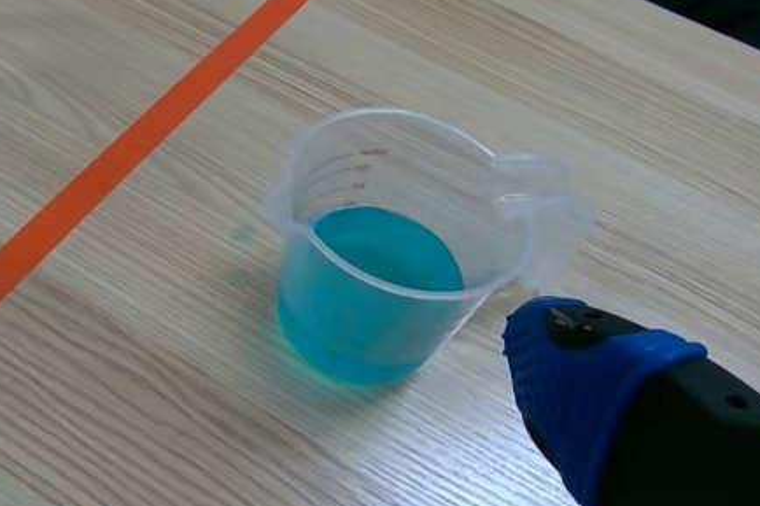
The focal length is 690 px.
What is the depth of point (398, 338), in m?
0.257
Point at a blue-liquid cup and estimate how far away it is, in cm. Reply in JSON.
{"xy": [403, 219], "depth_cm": 31.0}
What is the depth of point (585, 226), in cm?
36.1
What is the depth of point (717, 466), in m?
0.073
